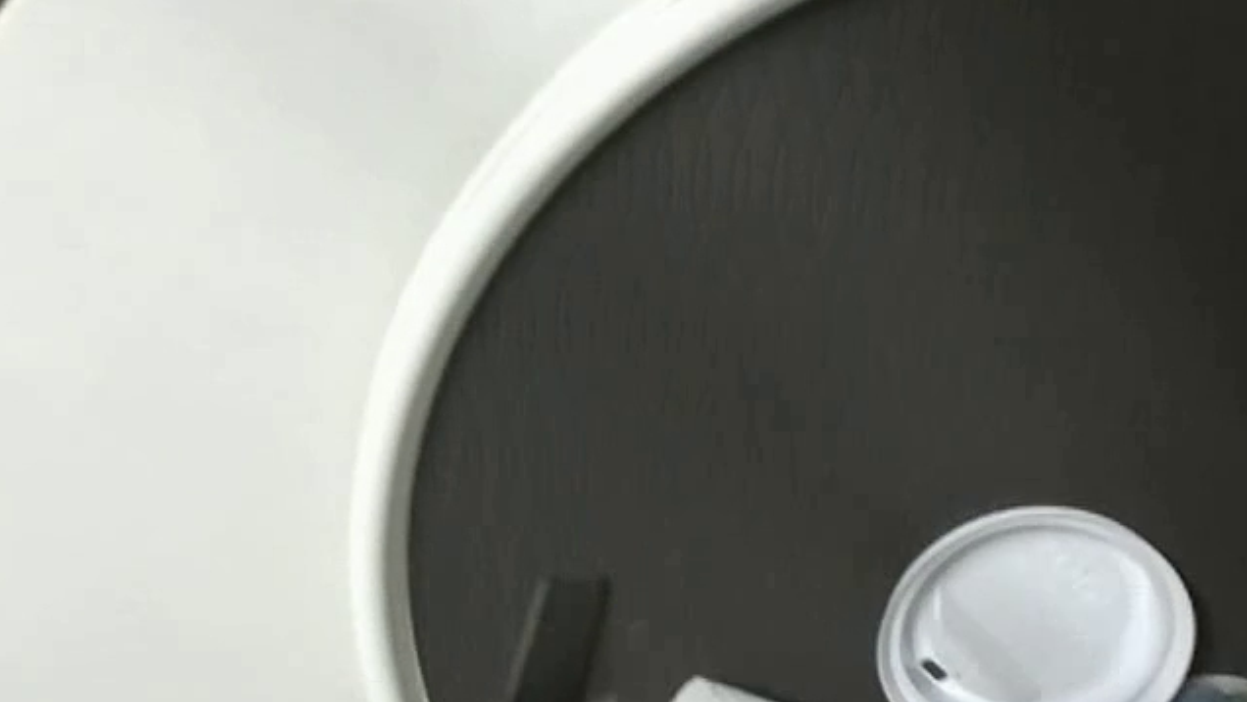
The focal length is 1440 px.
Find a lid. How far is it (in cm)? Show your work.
Location: (1038, 628)
Endpoints: (876, 650), (1195, 625)
Size in pixels = sqrt((1195 - 876)^2 + (650 - 625)^2) = 320 px
True size ≈ 9.4 cm
Depth = focal length * true size / size in pixels = 1440 * 9.4 / 320 = 42.3 cm
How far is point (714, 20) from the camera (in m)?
0.354
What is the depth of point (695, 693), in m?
0.439
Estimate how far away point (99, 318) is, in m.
0.428
